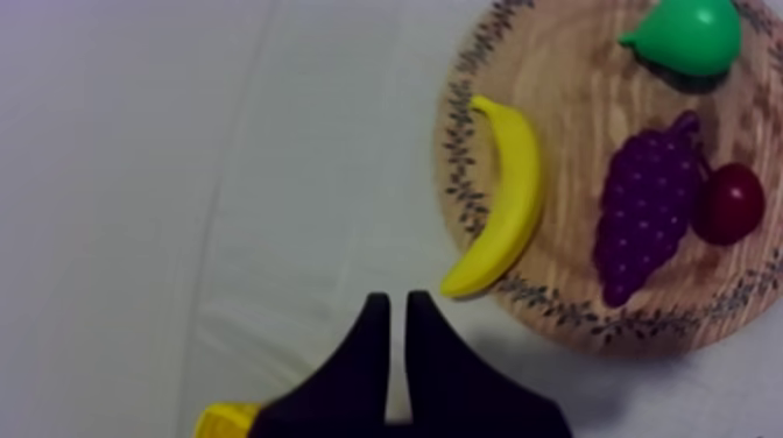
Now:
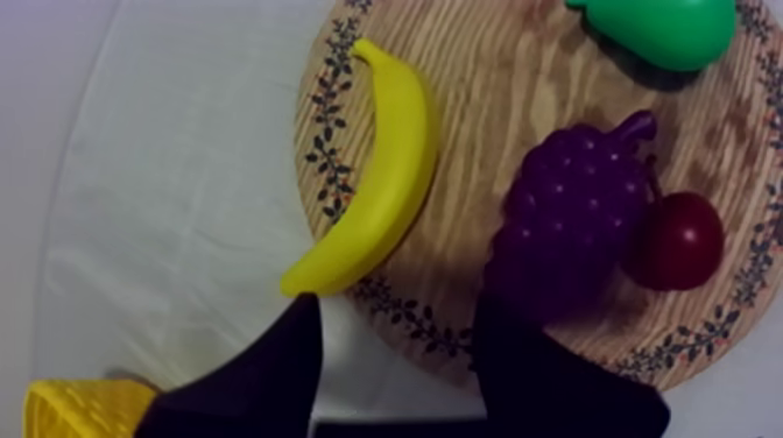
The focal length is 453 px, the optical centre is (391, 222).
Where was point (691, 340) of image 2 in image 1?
[758, 279]
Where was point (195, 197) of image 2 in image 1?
[351, 237]
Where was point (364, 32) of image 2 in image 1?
[474, 89]
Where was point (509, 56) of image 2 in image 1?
[586, 91]
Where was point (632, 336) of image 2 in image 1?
[711, 284]
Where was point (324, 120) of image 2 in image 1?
[456, 161]
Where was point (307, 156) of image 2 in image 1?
[446, 190]
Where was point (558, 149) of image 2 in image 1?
[632, 151]
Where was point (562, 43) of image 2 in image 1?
[622, 74]
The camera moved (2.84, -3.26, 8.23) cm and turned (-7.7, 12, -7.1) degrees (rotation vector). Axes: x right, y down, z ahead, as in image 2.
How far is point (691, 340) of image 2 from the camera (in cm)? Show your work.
Same point in image 1: (758, 279)
Lens distortion: too large to triangulate
Depth ~ 21.2 cm
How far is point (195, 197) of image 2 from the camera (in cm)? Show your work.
Same point in image 1: (351, 237)
Lens distortion: too large to triangulate
Depth ~ 32.6 cm
